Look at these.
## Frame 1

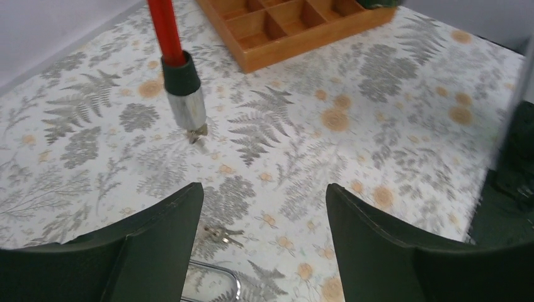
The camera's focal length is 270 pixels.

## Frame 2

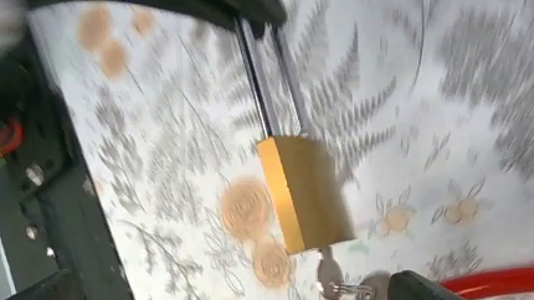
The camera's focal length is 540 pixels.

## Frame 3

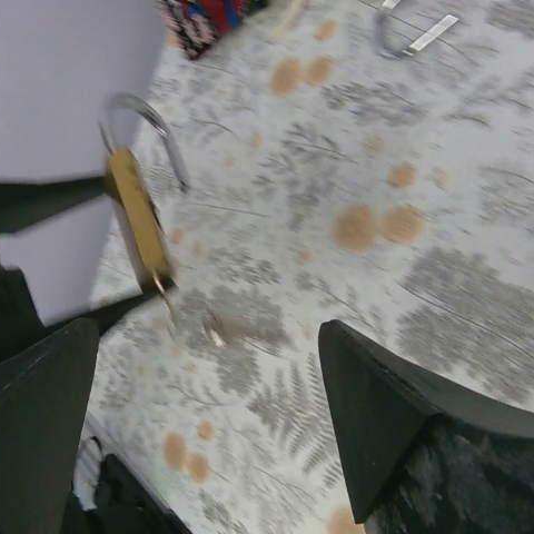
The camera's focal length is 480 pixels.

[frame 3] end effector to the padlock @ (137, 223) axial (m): 0.054
